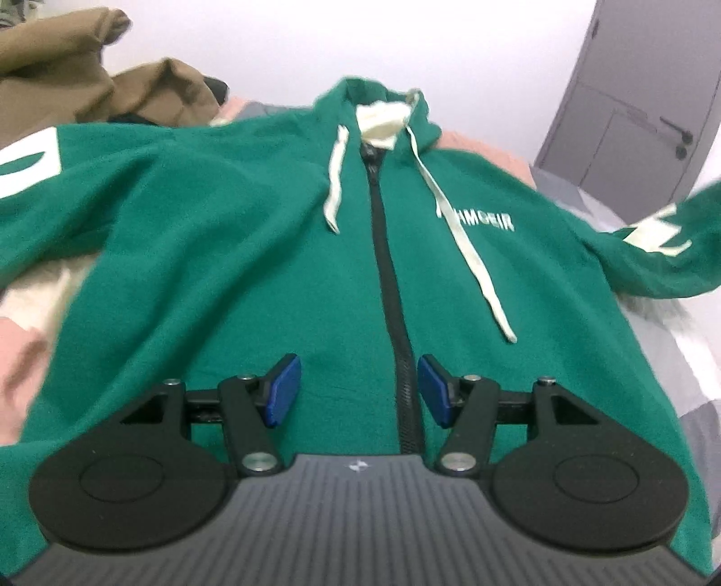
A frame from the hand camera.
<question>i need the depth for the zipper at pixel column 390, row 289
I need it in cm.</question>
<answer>24.4 centimetres</answer>
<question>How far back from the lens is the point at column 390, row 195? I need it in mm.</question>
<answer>350 millimetres</answer>
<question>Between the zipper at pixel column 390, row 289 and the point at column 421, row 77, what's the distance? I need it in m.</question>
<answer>1.338 metres</answer>
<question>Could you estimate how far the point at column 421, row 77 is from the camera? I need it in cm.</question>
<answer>120.5 centimetres</answer>
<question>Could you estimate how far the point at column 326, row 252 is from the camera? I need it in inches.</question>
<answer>10.1 inches</answer>
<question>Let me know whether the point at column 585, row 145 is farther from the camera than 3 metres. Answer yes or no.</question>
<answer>no</answer>
